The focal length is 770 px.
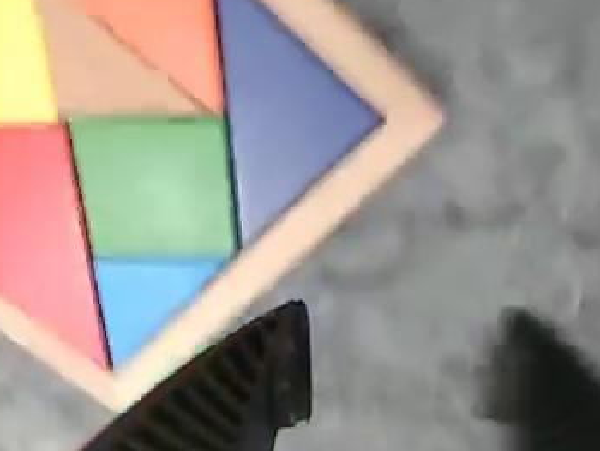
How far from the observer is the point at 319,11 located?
0.164 m

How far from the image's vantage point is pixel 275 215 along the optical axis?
0.613 feet

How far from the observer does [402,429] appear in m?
0.218

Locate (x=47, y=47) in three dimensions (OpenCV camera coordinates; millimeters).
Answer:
(-54, -39, 174)

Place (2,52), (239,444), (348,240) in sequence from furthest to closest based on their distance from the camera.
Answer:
(348,240) > (2,52) > (239,444)

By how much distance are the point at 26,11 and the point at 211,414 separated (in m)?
0.107

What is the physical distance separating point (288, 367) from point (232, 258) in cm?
7.5

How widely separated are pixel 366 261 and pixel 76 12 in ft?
0.290

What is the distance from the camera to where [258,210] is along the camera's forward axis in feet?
0.610

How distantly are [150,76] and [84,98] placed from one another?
15mm

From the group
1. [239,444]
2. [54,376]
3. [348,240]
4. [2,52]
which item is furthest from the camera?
[54,376]

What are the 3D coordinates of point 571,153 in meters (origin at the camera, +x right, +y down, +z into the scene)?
(0.064, -0.017, 0.177)

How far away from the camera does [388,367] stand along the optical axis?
0.209 meters

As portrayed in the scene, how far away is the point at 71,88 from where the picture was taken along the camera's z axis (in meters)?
0.177

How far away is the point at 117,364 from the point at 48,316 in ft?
0.070

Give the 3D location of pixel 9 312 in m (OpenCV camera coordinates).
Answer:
(-0.074, 0.022, 0.207)

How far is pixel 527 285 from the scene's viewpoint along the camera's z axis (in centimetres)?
19.4

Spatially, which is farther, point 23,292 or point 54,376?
point 54,376

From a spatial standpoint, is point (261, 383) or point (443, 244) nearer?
point (261, 383)

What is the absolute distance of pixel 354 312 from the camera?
203 mm

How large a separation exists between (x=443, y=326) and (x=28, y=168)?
0.357 ft

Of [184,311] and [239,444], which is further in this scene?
[184,311]

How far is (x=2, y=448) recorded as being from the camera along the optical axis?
0.237 meters
